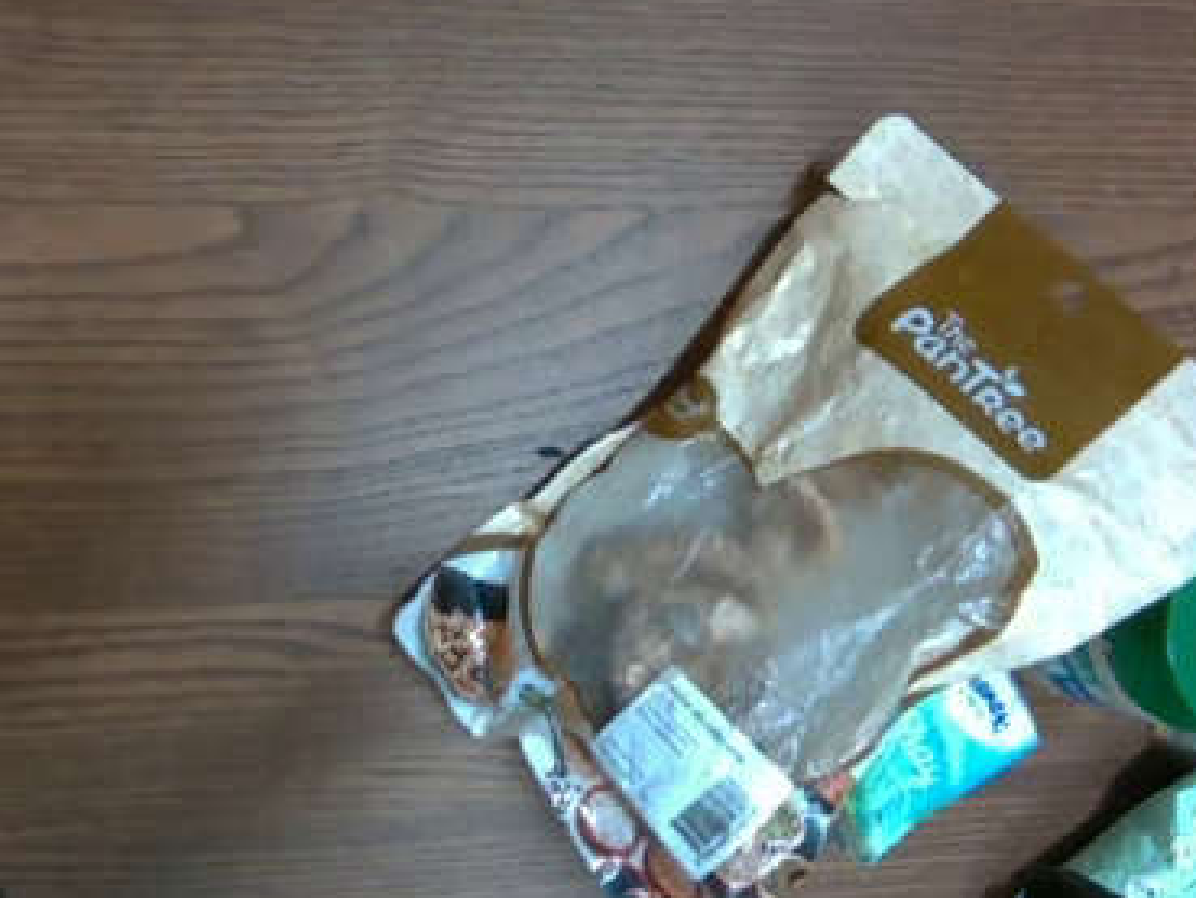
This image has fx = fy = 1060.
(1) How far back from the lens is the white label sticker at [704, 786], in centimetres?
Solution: 29 centimetres
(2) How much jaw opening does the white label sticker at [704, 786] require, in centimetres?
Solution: 3 centimetres
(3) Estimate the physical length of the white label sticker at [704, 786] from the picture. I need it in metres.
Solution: 0.05 metres
